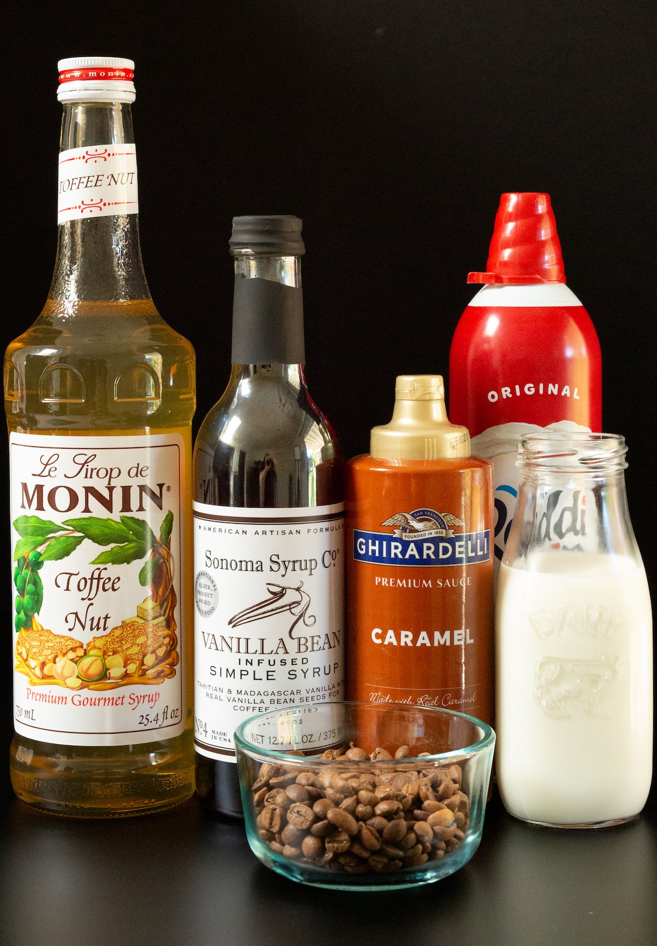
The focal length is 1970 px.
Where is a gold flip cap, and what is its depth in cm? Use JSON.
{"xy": [419, 424], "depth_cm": 80.9}
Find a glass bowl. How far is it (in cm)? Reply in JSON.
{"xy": [363, 793], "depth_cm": 74.0}
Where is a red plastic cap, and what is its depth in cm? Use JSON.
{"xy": [524, 243], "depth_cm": 86.4}
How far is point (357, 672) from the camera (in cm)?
83.0
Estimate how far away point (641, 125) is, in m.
1.011
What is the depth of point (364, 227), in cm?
102.3
